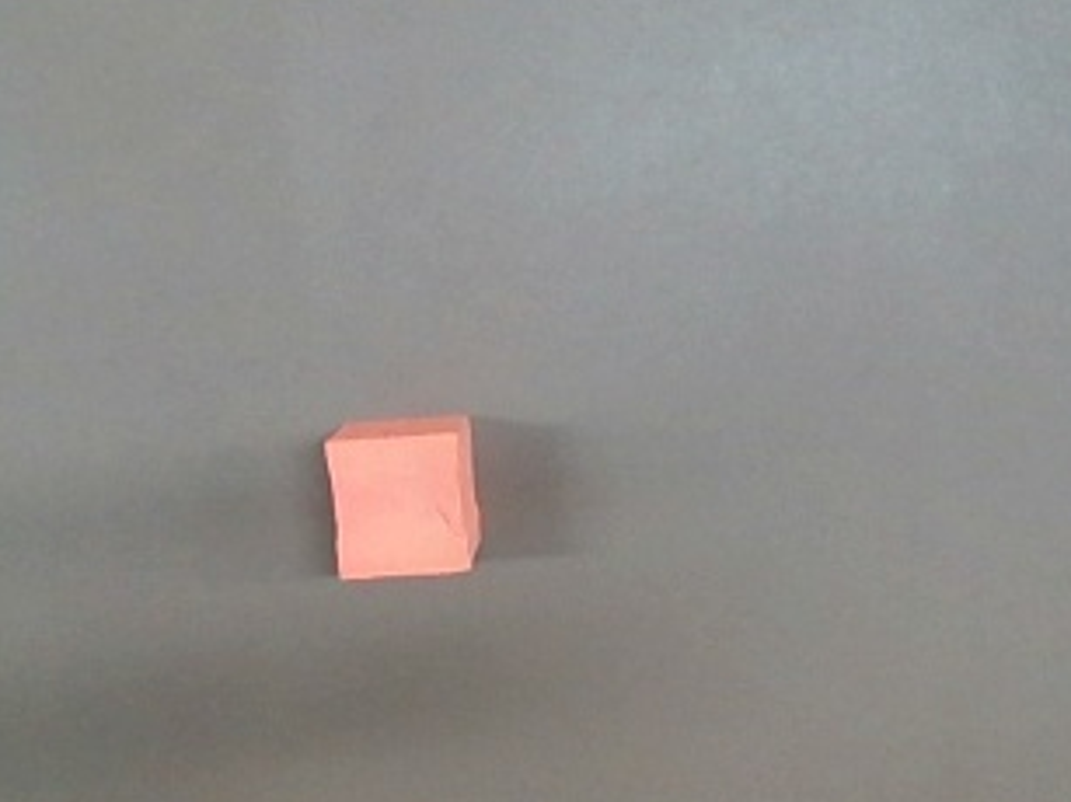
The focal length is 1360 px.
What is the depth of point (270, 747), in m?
0.675
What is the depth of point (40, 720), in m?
0.673
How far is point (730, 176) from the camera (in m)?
0.633
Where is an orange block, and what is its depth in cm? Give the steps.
Position in the image: (402, 475)
Edges: (337, 503), (472, 492)
Span in pixels = √((472 − 337)² + (503 − 492)²) = 135 px
Real span ≈ 6.0 cm
Distance = focal length × real span ÷ span in pixels = 1360 × 6.0 ÷ 135 = 60.4 cm
